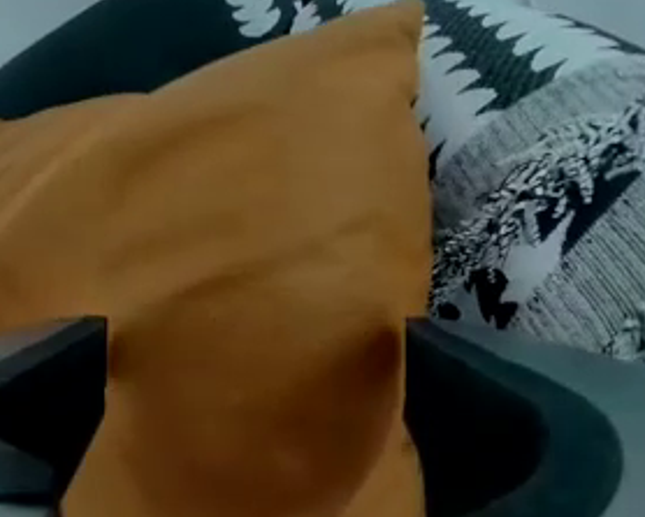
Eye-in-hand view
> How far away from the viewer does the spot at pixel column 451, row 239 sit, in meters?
Approximately 0.155m.
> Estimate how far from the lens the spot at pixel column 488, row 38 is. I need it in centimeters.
Roughly 15.7cm from the viewpoint.
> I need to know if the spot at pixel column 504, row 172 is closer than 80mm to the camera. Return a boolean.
False
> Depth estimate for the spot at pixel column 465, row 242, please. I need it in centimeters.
Close to 15.0cm.
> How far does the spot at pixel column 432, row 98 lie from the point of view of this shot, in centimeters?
16.6cm.
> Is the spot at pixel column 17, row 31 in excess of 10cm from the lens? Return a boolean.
True
